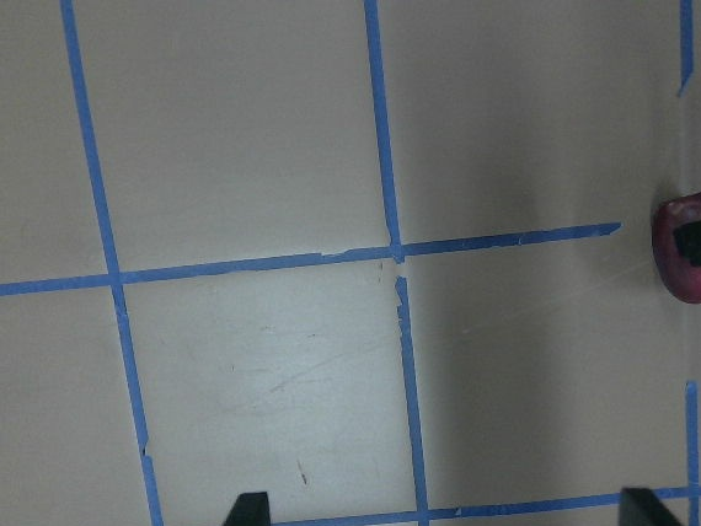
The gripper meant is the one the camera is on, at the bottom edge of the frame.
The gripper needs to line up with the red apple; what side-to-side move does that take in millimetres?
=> To be in line with the red apple, the fingertips should slide 202 mm to the right.
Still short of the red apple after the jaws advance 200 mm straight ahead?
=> yes
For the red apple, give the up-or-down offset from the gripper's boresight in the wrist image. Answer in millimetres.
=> The up/down move of the end effector in its own frame that lines it up with the red apple is 38 mm up.
